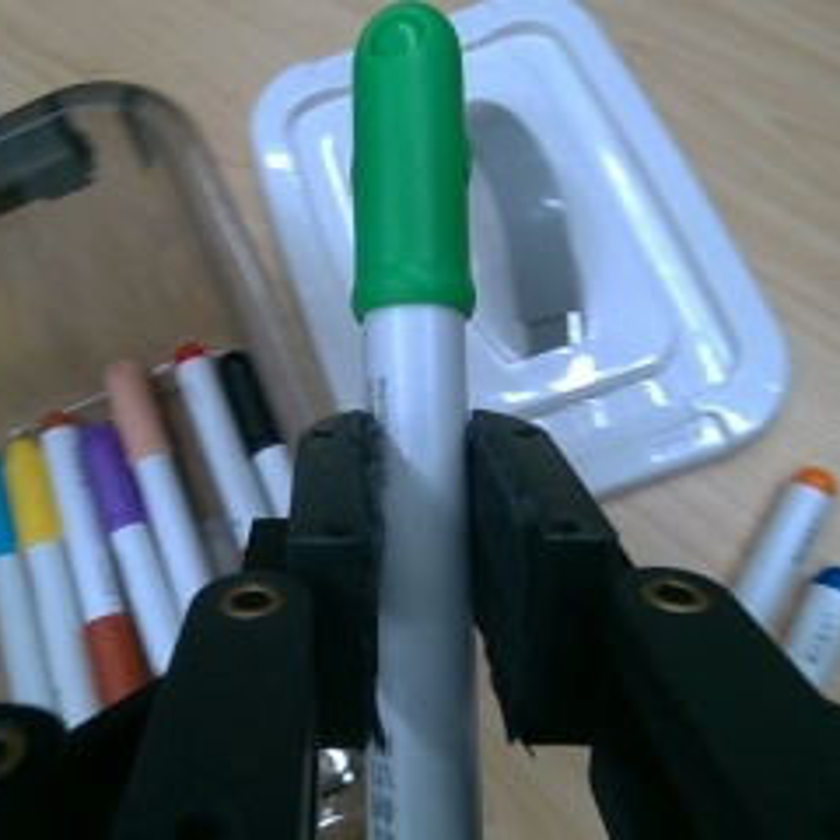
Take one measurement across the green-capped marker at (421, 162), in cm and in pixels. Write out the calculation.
Real size ≈ 1.8 cm
Edges: (355, 162), (467, 162)
Size in the image = 467 − 355 = 112 px
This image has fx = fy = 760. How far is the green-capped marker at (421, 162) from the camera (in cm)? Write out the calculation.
Depth = focal length × real size / size in the image = 760 × 1.8 / 112 = 12.2 cm
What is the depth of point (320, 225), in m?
0.331
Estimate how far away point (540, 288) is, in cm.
28.4
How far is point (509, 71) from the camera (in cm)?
34.9
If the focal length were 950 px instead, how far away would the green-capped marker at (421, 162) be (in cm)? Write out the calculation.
Depth = focal length × real size / size in the image = 950 × 1.8 / 112 = 15.3 cm
